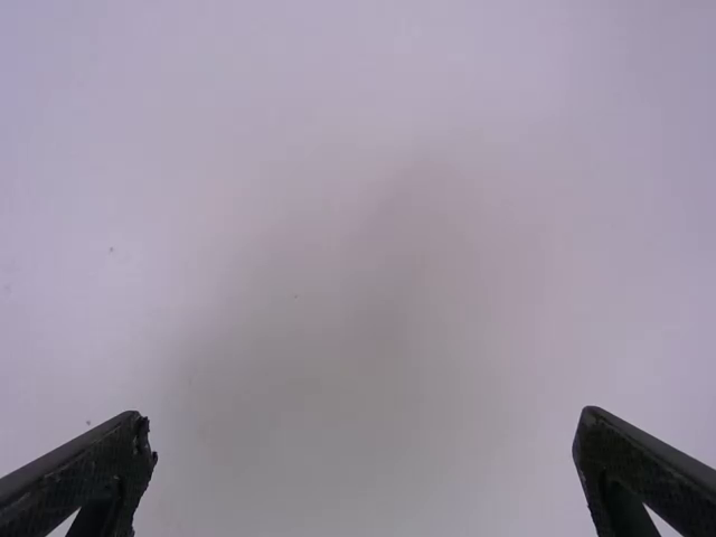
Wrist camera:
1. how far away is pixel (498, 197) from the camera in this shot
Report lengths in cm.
19.2 cm
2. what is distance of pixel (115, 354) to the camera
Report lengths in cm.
15.8 cm
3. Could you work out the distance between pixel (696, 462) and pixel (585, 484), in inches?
1.1 in
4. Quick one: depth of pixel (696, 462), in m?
0.068 m
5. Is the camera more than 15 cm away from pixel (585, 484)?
no
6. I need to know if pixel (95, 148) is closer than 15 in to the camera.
yes
